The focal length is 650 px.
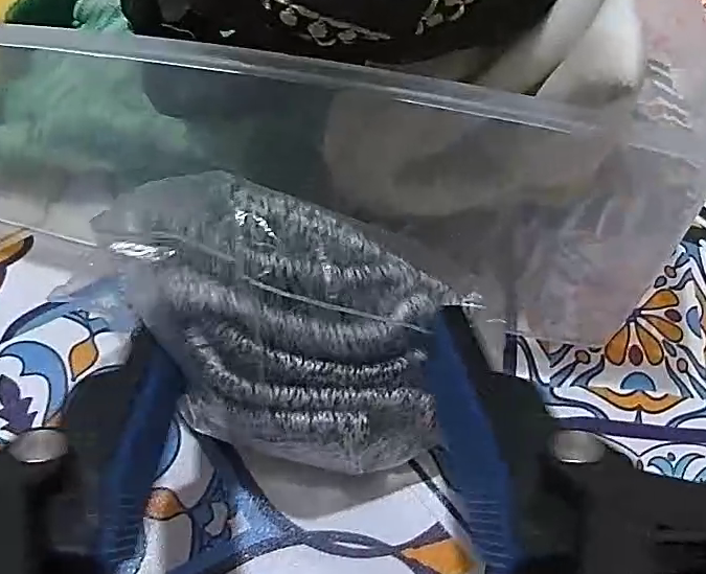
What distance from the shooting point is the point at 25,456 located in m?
0.075

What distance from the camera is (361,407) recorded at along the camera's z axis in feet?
0.385

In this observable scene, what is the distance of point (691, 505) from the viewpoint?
74 mm

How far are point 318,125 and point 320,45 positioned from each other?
1.6 cm

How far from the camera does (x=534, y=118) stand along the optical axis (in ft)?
0.336

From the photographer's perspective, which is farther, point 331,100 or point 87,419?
point 331,100

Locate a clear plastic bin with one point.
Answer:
(213, 70)

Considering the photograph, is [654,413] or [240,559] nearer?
[240,559]

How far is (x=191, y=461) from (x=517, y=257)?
0.083 m

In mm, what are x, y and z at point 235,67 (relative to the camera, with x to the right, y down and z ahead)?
(-20, -38, 106)

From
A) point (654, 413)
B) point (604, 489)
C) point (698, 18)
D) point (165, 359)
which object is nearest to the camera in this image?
point (604, 489)

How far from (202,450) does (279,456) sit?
0.023 m

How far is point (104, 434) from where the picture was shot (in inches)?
3.26

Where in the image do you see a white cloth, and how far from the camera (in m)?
(582, 39), 0.100 m

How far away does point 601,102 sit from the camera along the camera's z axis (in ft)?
0.333

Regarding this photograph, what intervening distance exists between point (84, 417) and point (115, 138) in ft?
0.224

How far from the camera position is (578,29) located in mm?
100

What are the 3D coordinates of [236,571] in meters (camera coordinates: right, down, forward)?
(-0.023, 0.061, 0.126)

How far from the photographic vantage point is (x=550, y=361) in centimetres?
15.7

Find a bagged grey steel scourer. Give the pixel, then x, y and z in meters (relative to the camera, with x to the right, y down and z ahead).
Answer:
(308, 342), at (-0.008, 0.010, 0.112)
